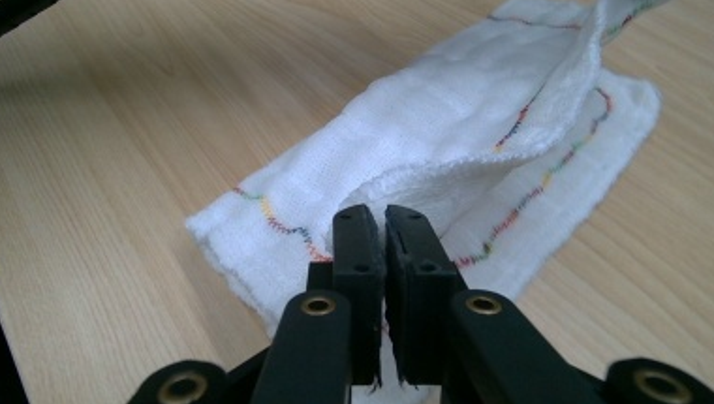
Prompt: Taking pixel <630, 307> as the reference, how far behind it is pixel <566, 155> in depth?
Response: 1.8 inches

